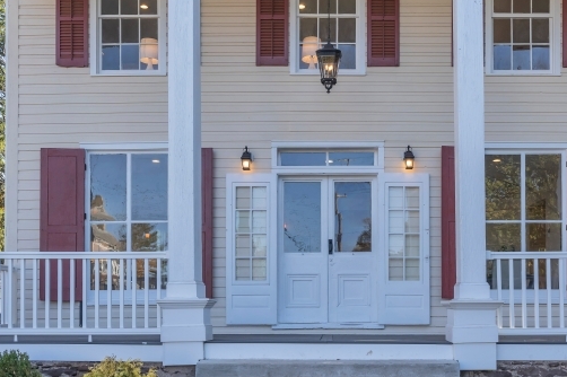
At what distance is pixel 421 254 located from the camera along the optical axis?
30.9 feet

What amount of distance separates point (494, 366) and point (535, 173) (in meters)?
3.02

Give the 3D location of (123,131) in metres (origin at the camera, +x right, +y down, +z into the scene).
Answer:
(-1.69, -0.60, 9.64)

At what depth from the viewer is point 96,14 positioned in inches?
380

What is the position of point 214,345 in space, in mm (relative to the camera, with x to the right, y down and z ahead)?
(-553, 1258, 7332)

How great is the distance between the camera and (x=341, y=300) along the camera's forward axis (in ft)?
31.2

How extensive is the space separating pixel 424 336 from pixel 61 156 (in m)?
4.21

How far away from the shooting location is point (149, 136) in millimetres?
9602

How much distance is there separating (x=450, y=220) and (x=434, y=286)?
2.35 feet

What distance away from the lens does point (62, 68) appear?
9694mm

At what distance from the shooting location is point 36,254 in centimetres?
761

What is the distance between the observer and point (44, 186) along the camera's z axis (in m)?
9.57

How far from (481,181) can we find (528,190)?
256 cm

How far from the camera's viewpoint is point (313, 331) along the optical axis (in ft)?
30.8

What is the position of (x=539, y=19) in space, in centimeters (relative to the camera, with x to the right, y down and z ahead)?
(274, -181, 952)

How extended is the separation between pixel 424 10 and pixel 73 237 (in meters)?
4.37

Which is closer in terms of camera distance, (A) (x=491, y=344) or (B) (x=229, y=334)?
(A) (x=491, y=344)

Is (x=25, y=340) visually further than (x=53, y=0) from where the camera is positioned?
No

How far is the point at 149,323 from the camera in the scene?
30.5 feet

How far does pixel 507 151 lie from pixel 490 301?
2.80 m

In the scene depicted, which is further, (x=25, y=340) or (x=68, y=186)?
(x=68, y=186)
